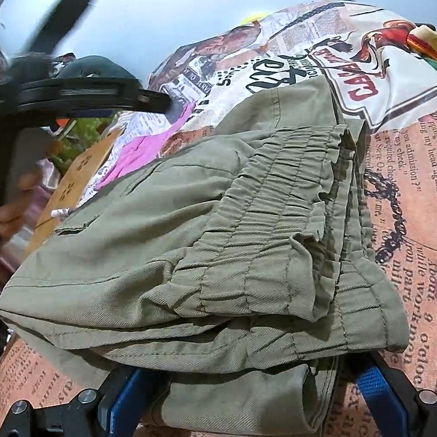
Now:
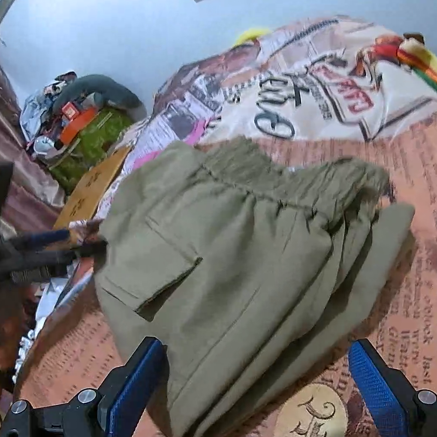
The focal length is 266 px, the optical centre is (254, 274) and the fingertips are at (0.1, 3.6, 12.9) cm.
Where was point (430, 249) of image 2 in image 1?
[435, 271]
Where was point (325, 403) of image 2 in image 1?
out of view
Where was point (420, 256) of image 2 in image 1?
[423, 280]
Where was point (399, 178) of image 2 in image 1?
[404, 178]
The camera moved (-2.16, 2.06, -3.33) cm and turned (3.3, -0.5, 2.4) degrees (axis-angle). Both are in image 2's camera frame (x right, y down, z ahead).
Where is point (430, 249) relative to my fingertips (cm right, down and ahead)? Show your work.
Same point in image 1: (435, 271)
Lens distortion: too large to triangulate
Depth by eye ≈ 17.2 cm
Right of the camera ≈ 13.7 cm
Down from the camera ≈ -2.0 cm
Offset = (right, down, depth) − fingertips = (13.7, -2.0, 17.2) − (0.1, 3.6, 12.9) = (13.6, -5.6, 4.3) cm
If I closed now, would that point be between the fingertips? no
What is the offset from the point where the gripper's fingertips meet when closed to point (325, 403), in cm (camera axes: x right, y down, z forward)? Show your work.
Same point in image 1: out of view, so can't triangulate
Depth by eye ≈ 11.0 cm
Right of the camera ≈ 3.3 cm
Down from the camera ≈ 6.0 cm
Offset = (right, down, depth) − fingertips = (3.3, 6.0, 11.0) − (0.1, 3.6, 12.9) = (3.2, 2.4, -1.9) cm
If I closed now, would that point be between the fingertips? maybe
